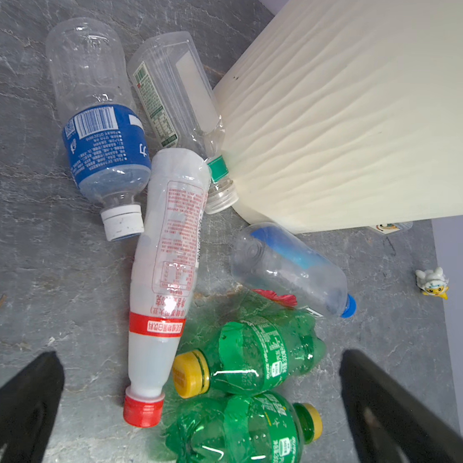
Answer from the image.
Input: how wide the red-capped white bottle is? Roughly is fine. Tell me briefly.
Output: Around 51 mm across.
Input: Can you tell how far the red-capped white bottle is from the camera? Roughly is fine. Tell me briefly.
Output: It's roughly 220 mm from the lens.
